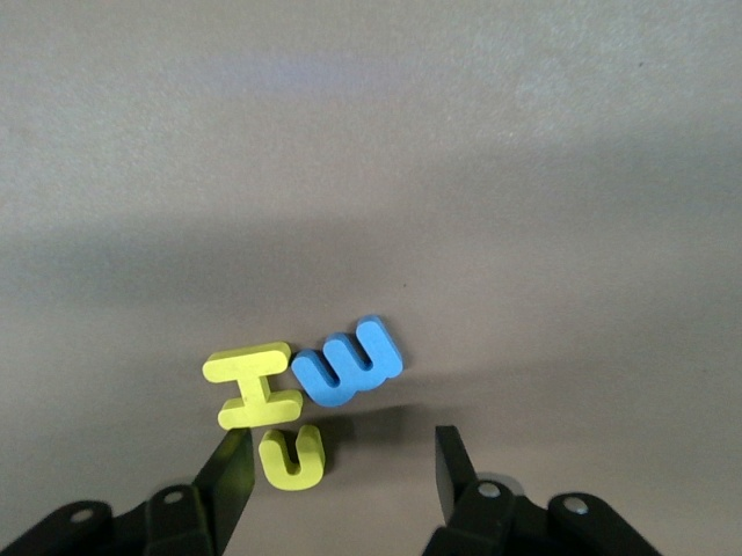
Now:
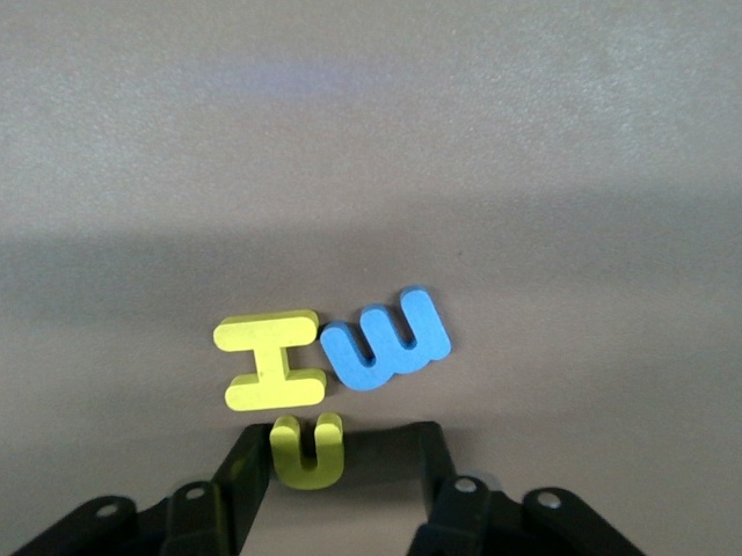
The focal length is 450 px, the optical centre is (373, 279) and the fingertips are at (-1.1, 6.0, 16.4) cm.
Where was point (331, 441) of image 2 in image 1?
[311, 452]
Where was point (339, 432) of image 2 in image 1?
[317, 444]
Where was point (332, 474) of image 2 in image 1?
[314, 477]
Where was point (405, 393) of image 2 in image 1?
[370, 405]
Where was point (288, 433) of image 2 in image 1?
[273, 446]
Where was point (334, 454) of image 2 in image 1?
[315, 462]
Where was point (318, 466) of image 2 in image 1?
[301, 471]
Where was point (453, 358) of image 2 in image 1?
[407, 374]
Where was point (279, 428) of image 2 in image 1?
[266, 442]
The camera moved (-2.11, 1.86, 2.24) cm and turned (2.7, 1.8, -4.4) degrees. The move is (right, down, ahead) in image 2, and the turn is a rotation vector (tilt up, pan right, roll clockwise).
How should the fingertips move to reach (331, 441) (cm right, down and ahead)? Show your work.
Match in image 1: (311, 452)
Lens distortion: small
With the camera's turn undone = (311, 452) rotated by (-2.7, -1.8, 4.4) degrees = (281, 472)
Disparity in x = 281 - 331 = -50 px
Pixels from centre = 281 - 373 = -92 px
Depth = (focal length · move right - pixels from centre · move ahead) / disparity = (450 · (-2.11) - (-92) · 2.24) / (-50) = (-949.5 - (-206.08)) / (-50) = -743.42 / (-50) = 14.9 cm
Right of the camera = (x - centre x) · depth / focal length = (331 - 373) · 14.9 / 450 = -1.4 cm
Down from the camera = (y - centre y) · depth / focal length = (441 - 279) · 14.9 / 450 = 5.4 cm
From the fingertips = (right, down, depth) - fingertips = (-1.4, 5.4, 14.9) - (-1.1, 6.0, 16.4) = (-0.3, -0.6, -1.5) cm
Is that point where the fingertips would close? yes
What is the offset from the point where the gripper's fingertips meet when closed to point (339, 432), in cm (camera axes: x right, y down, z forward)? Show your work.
Match in image 1: (317, 444)
Lens distortion: small
With the camera's turn undone = (317, 444) rotated by (-2.7, -1.8, 4.4) degrees = (288, 464)
Disparity in x = 288 - 339 = -51 px
Pixels from centre = 288 - 373 = -85 px
Depth = (focal length · move right - pixels from centre · move ahead) / disparity = (450 · (-2.11) - (-85) · 2.24) / (-51) = (-949.5 - (-190.4)) / (-51) = -759.1 / (-51) = 14.9 cm
Right of the camera = (x - centre x) · depth / focal length = (339 - 373) · 14.9 / 450 = -1.1 cm
Down from the camera = (y - centre y) · depth / focal length = (432 - 279) · 14.9 / 450 = 5.1 cm
From the fingertips = (right, down, depth) - fingertips = (-1.1, 5.1, 14.9) - (-1.1, 6.0, 16.4) = (0.0, -0.9, -1.5) cm
Is that point where the fingertips would close? maybe
